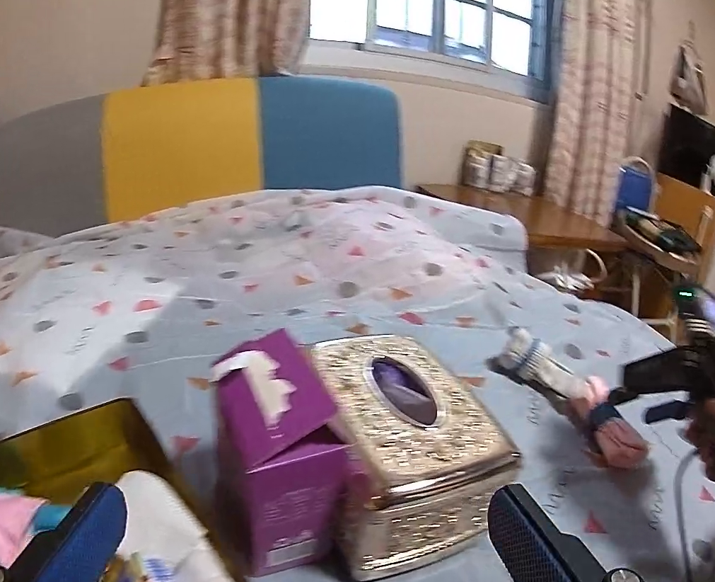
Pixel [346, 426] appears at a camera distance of 26.6 cm.
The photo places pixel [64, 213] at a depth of 85.7 cm.
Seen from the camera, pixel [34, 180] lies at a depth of 81.9 cm.
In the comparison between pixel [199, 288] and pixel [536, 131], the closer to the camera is pixel [199, 288].
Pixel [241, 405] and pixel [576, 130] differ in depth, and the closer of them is pixel [241, 405].
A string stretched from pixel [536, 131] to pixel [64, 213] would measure 164.0 cm.
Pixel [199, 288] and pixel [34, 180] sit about 61.3 cm from each other.
